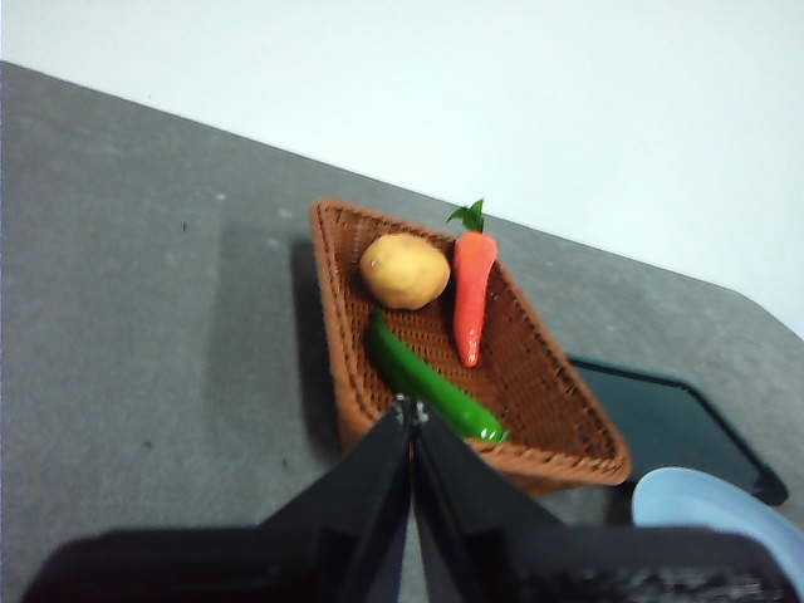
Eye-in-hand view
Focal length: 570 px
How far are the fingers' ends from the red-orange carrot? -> Around 0.392 m, I'd say.
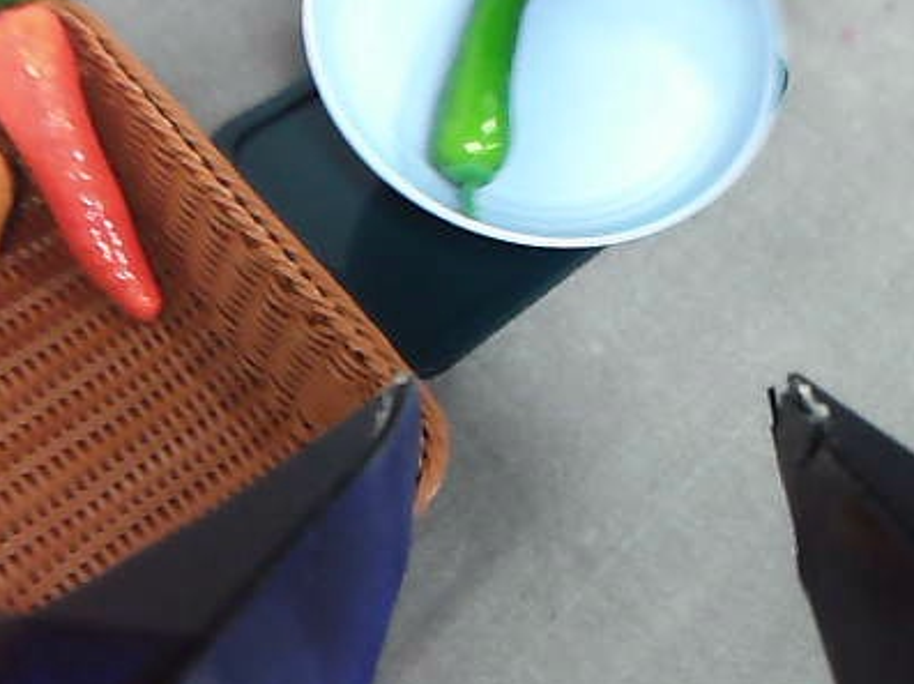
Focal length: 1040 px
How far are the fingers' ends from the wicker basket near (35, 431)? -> Around 0.362 m, I'd say.
